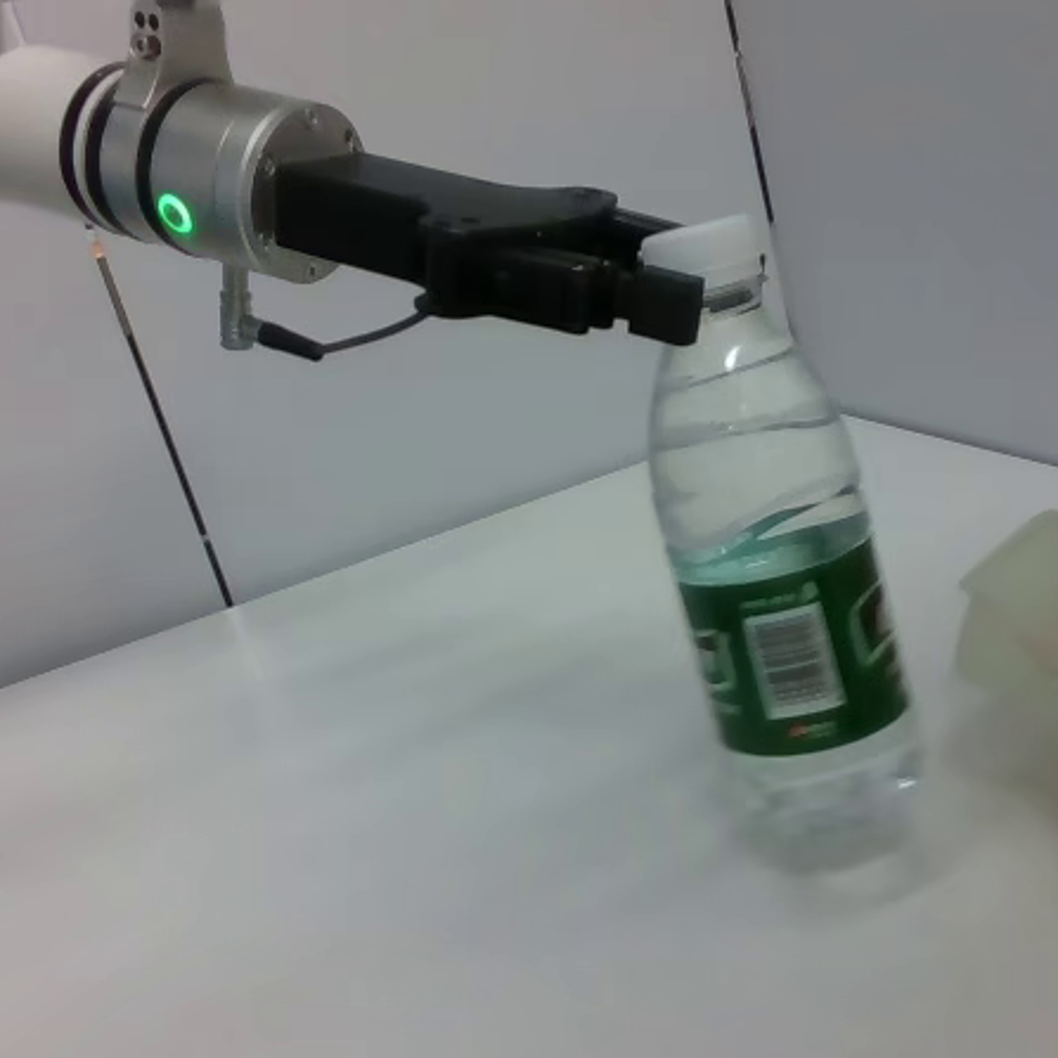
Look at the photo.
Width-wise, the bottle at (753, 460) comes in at 6.1 cm.
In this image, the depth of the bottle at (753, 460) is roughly 42.6 cm.
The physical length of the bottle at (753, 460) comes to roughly 20.3 cm.
